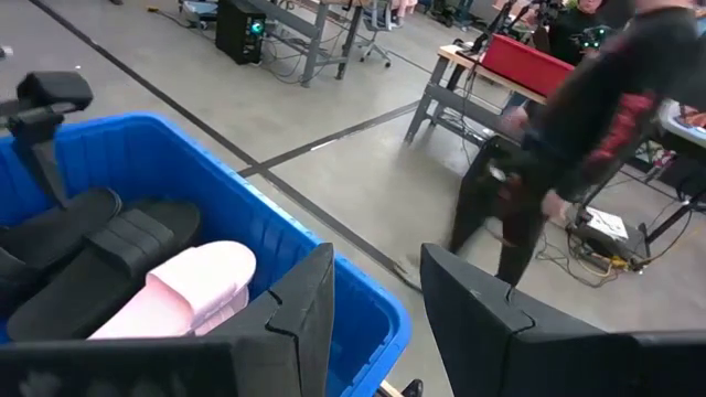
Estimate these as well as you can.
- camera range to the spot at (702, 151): 2300 mm.
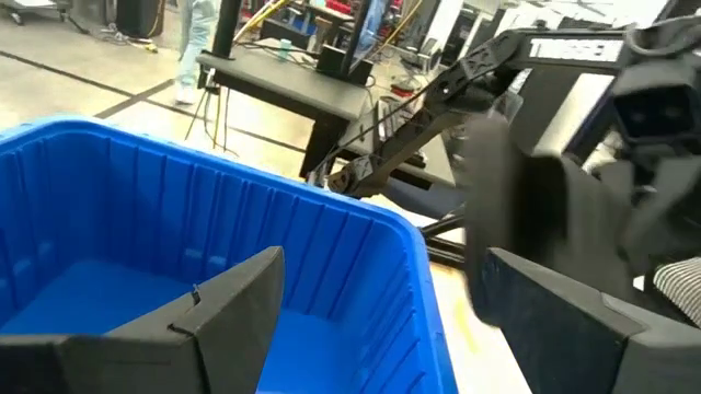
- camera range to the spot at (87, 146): 395 mm.
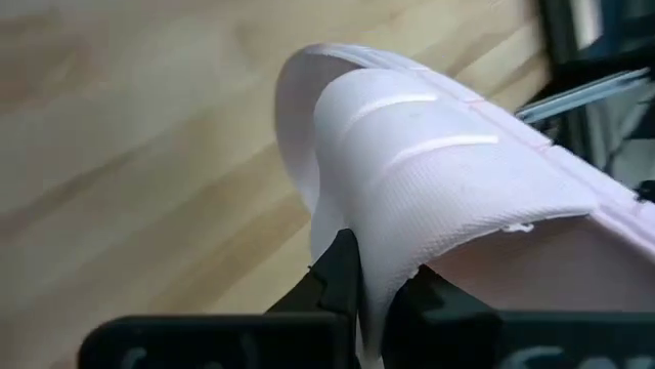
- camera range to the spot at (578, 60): 462 mm.
